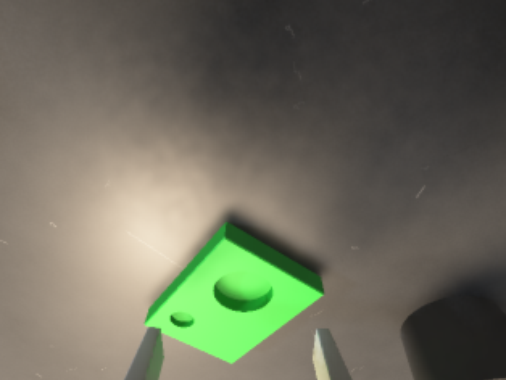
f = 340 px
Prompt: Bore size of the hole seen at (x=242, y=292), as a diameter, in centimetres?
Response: 2.4 centimetres

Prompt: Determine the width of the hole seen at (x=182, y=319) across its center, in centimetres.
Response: 1.1 centimetres

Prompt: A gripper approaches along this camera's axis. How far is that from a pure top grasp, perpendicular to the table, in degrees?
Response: 32 deg

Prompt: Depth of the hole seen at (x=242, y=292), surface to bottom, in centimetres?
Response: 0.6 centimetres

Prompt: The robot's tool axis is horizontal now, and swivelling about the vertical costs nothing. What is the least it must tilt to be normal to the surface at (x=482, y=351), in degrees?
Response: 3 deg

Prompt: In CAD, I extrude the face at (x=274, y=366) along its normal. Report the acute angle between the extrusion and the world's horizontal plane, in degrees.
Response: 90 deg

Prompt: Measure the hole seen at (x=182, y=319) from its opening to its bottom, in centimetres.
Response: 0.3 centimetres

